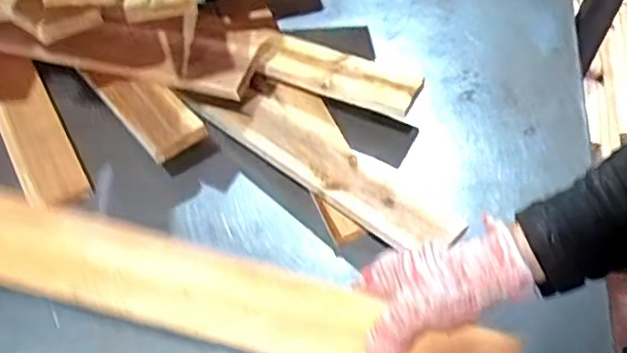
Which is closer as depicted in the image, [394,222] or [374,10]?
[394,222]

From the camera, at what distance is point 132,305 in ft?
1.371

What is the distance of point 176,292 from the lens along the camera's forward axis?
41.9 cm

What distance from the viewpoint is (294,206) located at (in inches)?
23.54

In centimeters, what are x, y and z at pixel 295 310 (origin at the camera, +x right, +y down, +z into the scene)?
(-1.2, 9.5, 41.6)

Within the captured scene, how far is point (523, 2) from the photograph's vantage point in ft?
2.672

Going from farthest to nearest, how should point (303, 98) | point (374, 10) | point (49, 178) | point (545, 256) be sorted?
1. point (374, 10)
2. point (303, 98)
3. point (49, 178)
4. point (545, 256)

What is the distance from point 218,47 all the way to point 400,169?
233 mm

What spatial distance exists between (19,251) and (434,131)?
1.441 feet

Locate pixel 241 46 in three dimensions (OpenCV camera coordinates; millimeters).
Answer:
(-76, -139, 637)

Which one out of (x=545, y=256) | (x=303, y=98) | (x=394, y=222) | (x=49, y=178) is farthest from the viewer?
(x=303, y=98)

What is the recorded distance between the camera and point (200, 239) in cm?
58.9

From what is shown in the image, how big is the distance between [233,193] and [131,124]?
0.127 m

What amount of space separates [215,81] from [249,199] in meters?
0.127

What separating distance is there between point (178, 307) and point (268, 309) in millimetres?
63

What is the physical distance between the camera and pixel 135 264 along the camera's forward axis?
42.6cm

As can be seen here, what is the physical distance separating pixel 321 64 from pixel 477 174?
214mm

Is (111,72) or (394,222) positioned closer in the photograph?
(394,222)

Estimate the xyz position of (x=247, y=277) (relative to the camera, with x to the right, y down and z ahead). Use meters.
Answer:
(-0.047, 0.072, 0.420)

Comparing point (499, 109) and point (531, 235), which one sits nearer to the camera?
point (531, 235)

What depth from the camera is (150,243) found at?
433mm

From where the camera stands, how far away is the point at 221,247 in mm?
588

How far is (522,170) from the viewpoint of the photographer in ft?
2.071
